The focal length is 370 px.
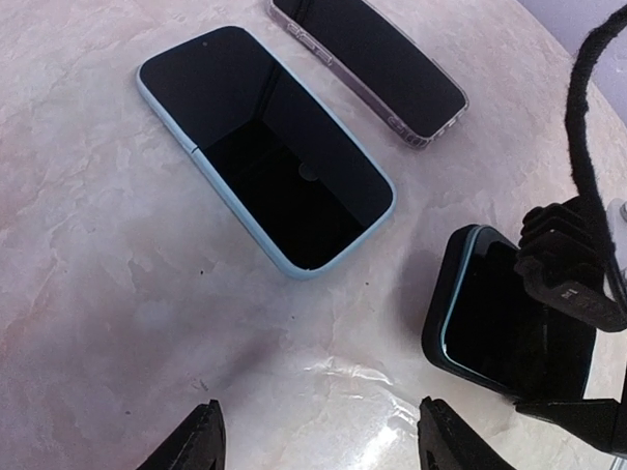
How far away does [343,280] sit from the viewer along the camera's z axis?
178 mm

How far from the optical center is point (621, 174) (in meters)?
0.31

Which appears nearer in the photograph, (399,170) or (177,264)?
(177,264)

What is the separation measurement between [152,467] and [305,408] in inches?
4.06

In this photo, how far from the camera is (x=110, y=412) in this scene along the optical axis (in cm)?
12.9

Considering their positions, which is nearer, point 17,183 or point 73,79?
point 17,183

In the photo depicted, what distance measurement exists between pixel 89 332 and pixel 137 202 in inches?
2.57

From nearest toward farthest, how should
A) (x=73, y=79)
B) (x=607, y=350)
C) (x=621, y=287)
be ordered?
(x=621, y=287) < (x=73, y=79) < (x=607, y=350)

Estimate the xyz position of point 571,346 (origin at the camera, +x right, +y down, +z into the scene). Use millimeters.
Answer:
(147, 63, 166)

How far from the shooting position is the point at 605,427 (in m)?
0.10

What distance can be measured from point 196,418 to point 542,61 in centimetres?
45.0

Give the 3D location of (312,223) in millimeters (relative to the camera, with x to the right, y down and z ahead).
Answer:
(0, -6, 171)

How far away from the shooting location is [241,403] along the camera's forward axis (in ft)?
0.48

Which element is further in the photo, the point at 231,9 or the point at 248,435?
the point at 231,9

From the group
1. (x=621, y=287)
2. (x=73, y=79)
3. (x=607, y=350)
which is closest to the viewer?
(x=621, y=287)

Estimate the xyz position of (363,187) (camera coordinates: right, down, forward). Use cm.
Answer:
(2.5, -2.4, 18.5)

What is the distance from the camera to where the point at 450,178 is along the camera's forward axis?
220 mm

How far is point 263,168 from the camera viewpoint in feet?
0.57

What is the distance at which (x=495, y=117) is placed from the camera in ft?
0.84

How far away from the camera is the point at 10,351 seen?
0.400 feet

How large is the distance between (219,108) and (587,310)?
184 millimetres

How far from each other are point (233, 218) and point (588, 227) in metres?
0.15

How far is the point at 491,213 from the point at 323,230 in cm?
12.4
